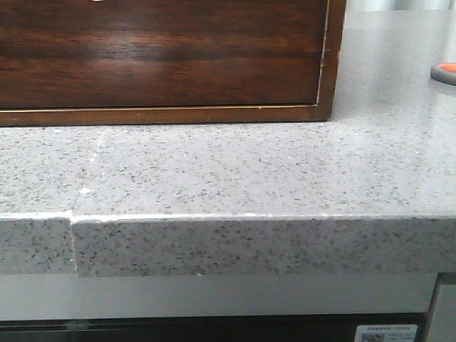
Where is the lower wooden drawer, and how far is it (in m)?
(28, 40), 0.322 m
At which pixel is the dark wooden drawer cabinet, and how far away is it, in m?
(247, 20), 0.319 m
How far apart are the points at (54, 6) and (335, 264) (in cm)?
24.9
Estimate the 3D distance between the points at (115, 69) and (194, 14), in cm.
7.1
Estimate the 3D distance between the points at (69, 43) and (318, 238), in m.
0.215
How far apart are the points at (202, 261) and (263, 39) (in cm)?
16.6
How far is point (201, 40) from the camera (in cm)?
32.5
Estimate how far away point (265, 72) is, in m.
0.333
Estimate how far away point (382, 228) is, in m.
0.239
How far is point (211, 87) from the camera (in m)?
0.338
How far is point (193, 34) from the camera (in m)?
0.323
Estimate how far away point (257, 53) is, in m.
0.328
